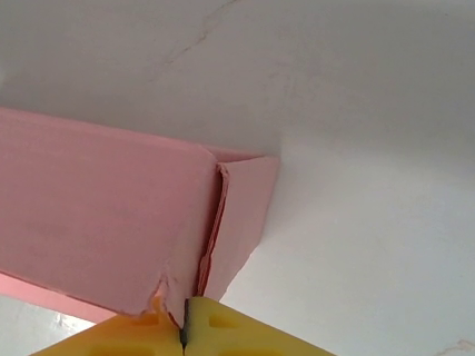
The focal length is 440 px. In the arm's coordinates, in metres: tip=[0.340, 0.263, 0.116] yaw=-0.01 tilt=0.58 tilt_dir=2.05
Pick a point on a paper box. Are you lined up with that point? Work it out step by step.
Paper box: at (79, 219)
Going straight down, the gripper lands at: (253, 250)
Gap right in the image ≈ -0.015 m
Gap up in the image ≈ 0.023 m
Image right, in the arm's axes = (cos(yaw), sin(yaw)) = (cos(-0.01), sin(-0.01)) = (1.000, -0.010)
Image up, in the arm's axes = (-sin(yaw), cos(yaw)) = (0.010, 1.000)
Move = gap right · image right + gap up · image up = -0.015 · (1.000, -0.010) + 0.023 · (0.010, 1.000) = (-0.015, 0.023) m
Target = tip + move = (0.340, 0.263) + (-0.015, 0.023) = (0.325, 0.286) m
Length of the move = √((-0.015)² + 0.023²) = 0.027 m
Lined up (within 0.02 m)? 0.027 ≥ 0.02, so no
